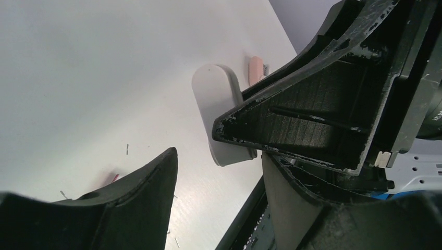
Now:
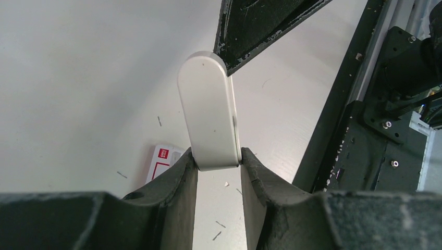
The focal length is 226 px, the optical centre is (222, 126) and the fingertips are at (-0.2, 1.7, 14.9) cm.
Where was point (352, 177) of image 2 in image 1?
[260, 247]
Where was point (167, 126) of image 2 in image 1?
[132, 157]
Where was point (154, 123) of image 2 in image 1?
[121, 150]
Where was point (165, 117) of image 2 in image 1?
[133, 148]
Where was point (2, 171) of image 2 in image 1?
out of view
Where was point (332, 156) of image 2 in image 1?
[251, 226]
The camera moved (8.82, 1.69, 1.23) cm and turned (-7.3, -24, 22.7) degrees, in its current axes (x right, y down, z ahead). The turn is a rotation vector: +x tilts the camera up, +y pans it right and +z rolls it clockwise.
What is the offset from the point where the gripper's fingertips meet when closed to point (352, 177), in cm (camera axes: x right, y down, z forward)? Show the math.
Same point in image 1: (260, 247)
Lens distortion: small
Corrected for the turn = (260, 247) rotated by (7.3, 24, -22.7) degrees = (413, 187)
Parallax in x = 413 - 352 = 61 px
Pixels from centre = 413 - 222 = 191 px
Depth = (focal length × move right - pixels from centre × move ahead) / parallax = (226 × 8.82 - 191 × 1.23) / 61 = (1993.32 - 234.93) / 61 = 1758.39 / 61 = 28.8 cm
Right of the camera = (x - centre x) × depth / focal length = (352 - 222) × 28.8 / 226 = 16.6 cm
Down from the camera = (y - centre y) × depth / focal length = (177 - 126) × 28.8 / 226 = 6.5 cm
Offset = (right, down, depth) - fingertips = (16.6, 6.5, 28.8) - (-0.2, 1.7, 14.9) = (16.8, 4.8, 13.9) cm
Is that point where the fingertips would close? no
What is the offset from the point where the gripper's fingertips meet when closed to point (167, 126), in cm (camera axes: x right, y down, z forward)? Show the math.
Same point in image 1: (132, 157)
Lens distortion: small
Corrected for the turn = (132, 157) rotated by (7.3, 24, -22.7) degrees = (241, 139)
Parallax in x = 241 - 167 = 74 px
Pixels from centre = 241 - 222 = 19 px
Depth = (focal length × move right - pixels from centre × move ahead) / parallax = (226 × 8.82 - 19 × 1.23) / 74 = (1993.32 - 23.37) / 74 = 1969.95 / 74 = 26.6 cm
Right of the camera = (x - centre x) × depth / focal length = (167 - 222) × 26.6 / 226 = -6.5 cm
Down from the camera = (y - centre y) × depth / focal length = (126 - 126) × 26.6 / 226 = 0.0 cm
Offset = (right, down, depth) - fingertips = (-6.5, 0.0, 26.6) - (-0.2, 1.7, 14.9) = (-6.3, -1.7, 11.7) cm
Is that point where the fingertips would close? no
